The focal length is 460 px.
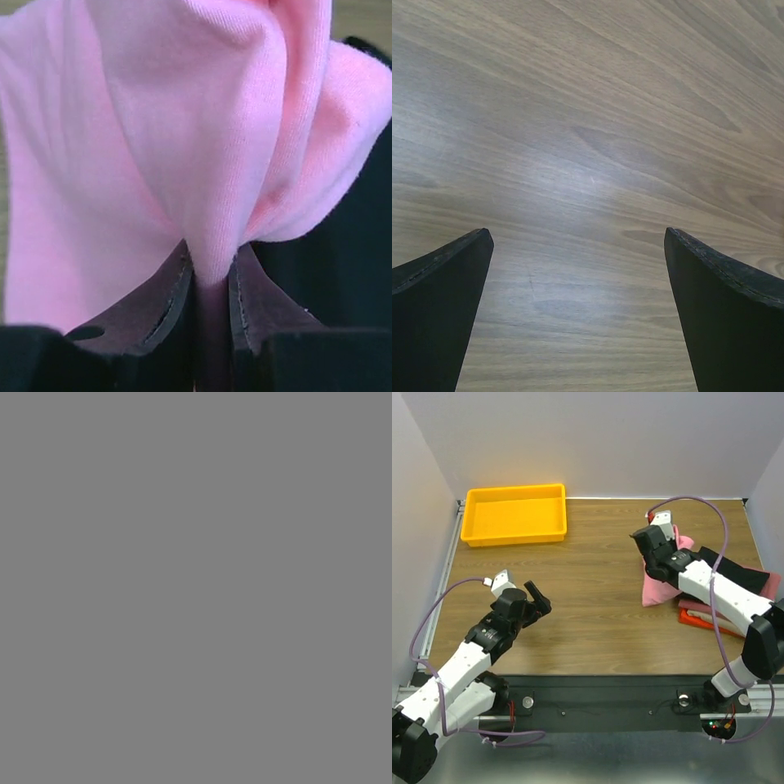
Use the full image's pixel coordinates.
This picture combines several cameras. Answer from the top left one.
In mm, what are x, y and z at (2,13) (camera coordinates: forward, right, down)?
(282, -117, -111)

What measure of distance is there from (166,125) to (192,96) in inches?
0.58

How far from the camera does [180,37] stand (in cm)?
13.9

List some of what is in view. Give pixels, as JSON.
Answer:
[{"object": "folded pink t-shirt", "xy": [195, 128]}]

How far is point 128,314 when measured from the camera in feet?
0.280

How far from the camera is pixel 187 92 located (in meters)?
0.148

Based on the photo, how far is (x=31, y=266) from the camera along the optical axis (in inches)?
10.76

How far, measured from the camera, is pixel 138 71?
0.152 meters

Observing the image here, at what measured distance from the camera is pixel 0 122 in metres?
0.279

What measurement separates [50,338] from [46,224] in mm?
249

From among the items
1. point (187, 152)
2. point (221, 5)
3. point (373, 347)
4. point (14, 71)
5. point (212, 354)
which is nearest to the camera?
point (373, 347)

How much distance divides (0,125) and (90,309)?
122 mm

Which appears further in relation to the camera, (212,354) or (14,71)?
(14,71)

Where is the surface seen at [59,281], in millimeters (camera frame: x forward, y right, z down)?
(272, -79, 49)

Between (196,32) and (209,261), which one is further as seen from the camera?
(196,32)

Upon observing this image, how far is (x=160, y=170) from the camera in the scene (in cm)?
16.1

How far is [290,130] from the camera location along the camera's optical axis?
0.135 meters
